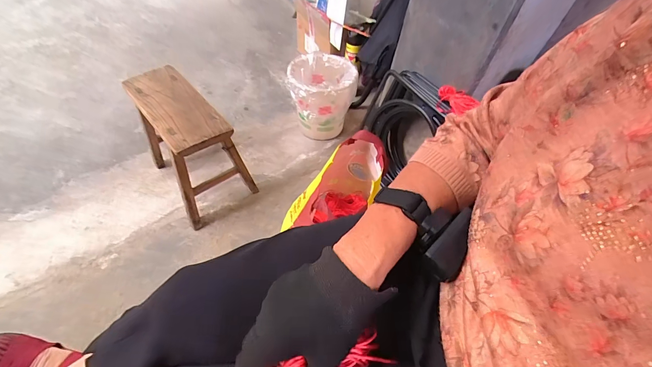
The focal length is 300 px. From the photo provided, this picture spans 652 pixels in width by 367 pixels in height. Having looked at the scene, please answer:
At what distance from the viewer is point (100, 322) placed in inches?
27.19

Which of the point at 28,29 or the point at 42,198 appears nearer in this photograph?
the point at 42,198

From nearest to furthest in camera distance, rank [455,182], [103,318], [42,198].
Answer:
[455,182], [103,318], [42,198]

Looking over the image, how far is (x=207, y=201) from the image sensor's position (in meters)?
0.895

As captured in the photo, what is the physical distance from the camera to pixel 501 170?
0.243 m

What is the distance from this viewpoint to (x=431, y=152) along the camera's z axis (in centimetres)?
32.6

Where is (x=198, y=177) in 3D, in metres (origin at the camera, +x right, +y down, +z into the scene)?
(-0.425, -0.020, 0.997)

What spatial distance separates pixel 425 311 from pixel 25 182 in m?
1.197

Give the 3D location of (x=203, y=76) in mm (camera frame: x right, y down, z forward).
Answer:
(-501, -435, 1223)

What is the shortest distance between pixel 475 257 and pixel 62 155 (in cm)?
123.4

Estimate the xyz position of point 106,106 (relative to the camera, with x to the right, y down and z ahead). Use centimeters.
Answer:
(-83.2, -29.2, 113.5)

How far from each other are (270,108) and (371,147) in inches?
22.19

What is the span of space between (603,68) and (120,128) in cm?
126.3

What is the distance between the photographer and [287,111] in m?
1.157

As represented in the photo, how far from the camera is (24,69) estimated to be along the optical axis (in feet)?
3.940

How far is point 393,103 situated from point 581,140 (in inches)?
26.07

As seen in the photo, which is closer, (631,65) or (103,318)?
(631,65)

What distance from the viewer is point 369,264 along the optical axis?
257mm

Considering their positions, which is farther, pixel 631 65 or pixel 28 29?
pixel 28 29

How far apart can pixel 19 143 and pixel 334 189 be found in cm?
105.5

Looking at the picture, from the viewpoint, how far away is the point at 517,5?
0.564m

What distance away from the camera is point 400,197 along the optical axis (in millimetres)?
293

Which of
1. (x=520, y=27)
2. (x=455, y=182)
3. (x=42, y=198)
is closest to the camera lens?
(x=455, y=182)
